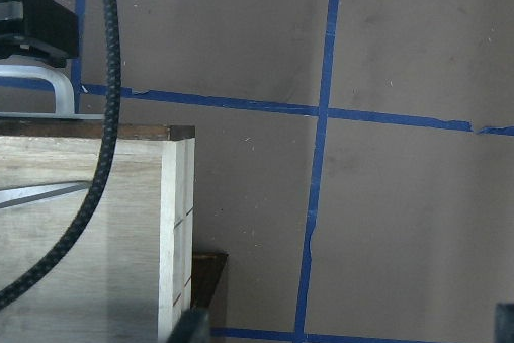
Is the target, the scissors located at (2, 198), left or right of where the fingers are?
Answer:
left
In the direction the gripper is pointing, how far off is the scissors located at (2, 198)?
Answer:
7.2 inches
